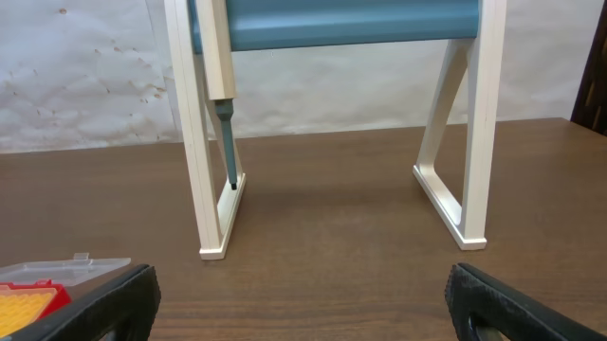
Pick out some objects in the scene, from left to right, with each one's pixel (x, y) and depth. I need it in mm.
1. red and yellow box: [21, 306]; 233 mm
2. clear plastic lid: [81, 269]; 339 mm

